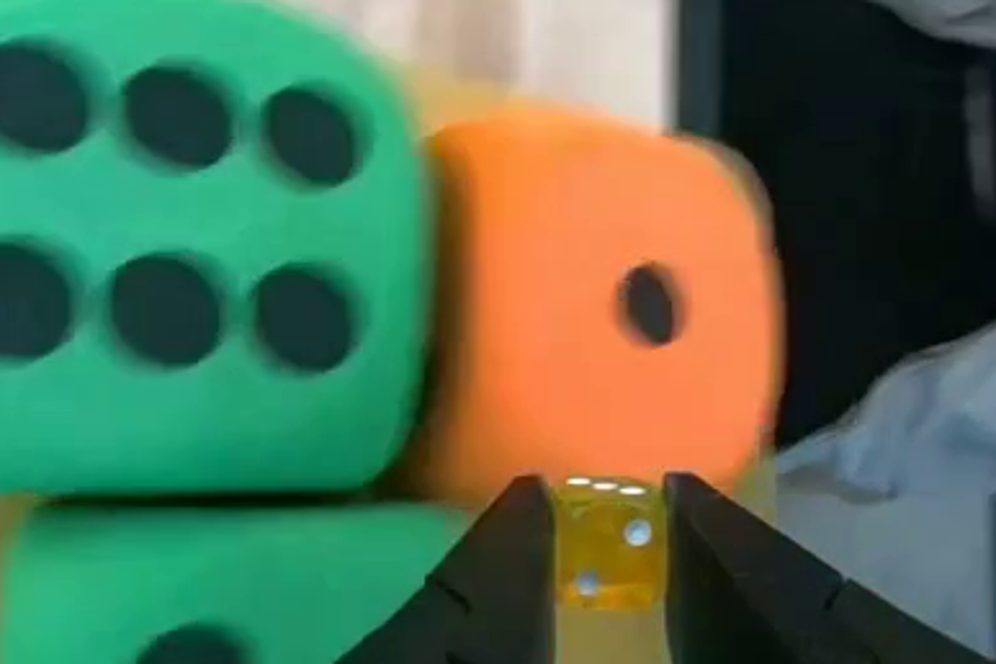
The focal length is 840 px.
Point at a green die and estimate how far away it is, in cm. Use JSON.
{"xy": [135, 276], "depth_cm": 11.4}
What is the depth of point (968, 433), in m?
0.627
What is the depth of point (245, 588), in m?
0.126
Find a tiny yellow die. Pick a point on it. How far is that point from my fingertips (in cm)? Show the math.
Where the fingertips would meet: pixel (612, 505), depth ≈ 11.0 cm
Tiny yellow die: pixel (611, 508), depth ≈ 10.0 cm
Forward = object depth - fingertip depth = 10.0 - 11.0 = -1.0 cm
Right of the fingertips ≈ -0.1 cm
Down from the fingertips ≈ -0.1 cm
Straight-line distance = √(forward² + right² + down²) = √((-1.0)² + (-0.1)² + (-0.1)²) = 1.0 cm
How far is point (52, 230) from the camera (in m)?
0.110
